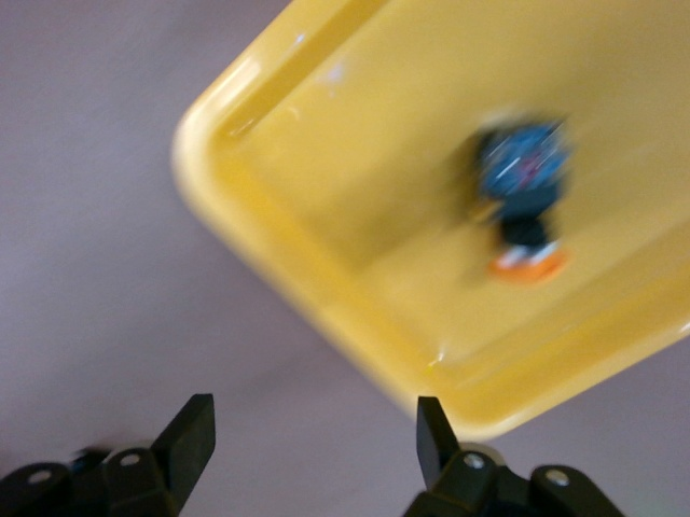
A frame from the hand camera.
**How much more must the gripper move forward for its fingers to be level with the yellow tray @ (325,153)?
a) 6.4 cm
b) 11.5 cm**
a

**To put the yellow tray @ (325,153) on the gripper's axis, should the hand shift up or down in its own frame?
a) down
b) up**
b

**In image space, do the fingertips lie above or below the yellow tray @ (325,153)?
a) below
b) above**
a

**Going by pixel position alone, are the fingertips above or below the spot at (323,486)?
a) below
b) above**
b

